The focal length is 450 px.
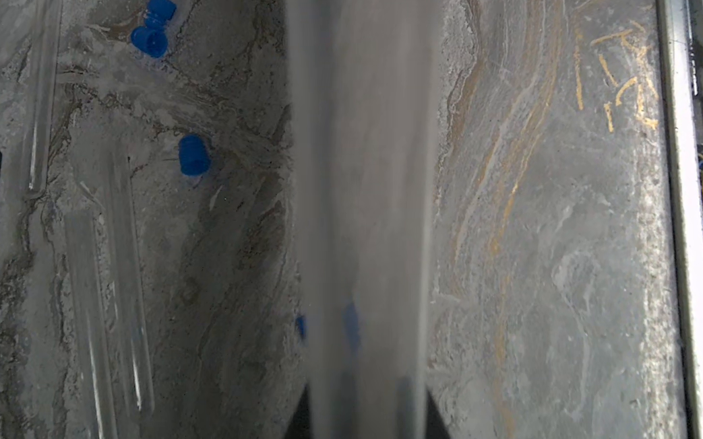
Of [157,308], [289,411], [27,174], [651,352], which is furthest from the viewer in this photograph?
[27,174]

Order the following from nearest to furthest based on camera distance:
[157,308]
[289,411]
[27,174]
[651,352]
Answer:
[651,352], [289,411], [157,308], [27,174]

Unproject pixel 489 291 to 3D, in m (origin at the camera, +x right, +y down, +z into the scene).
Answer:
(0.069, 0.032, 0.227)

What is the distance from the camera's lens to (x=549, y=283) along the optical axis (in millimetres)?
220

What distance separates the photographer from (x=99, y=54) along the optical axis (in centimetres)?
31.3

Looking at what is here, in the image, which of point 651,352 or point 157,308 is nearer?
point 651,352

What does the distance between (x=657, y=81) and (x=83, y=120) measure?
0.348m

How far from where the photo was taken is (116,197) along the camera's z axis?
294 millimetres

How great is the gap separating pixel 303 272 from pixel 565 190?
14.2cm

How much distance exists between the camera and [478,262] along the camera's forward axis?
23.0cm

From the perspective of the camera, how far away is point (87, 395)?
0.930 feet

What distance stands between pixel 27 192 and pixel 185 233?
0.408 feet

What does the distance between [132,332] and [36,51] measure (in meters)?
0.209

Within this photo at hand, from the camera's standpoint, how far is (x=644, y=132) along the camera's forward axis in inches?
8.41

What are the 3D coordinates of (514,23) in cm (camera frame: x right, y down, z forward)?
(9.1, -10.2, 23.6)

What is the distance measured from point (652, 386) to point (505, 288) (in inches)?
2.81

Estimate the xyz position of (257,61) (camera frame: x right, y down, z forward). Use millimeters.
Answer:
(-59, -94, 277)

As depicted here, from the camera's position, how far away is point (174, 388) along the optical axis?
0.269 metres

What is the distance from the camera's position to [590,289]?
0.706 feet

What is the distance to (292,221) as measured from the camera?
0.853ft

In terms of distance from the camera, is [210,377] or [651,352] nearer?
[651,352]

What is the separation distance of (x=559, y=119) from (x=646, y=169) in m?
0.046

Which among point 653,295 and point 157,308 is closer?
point 653,295
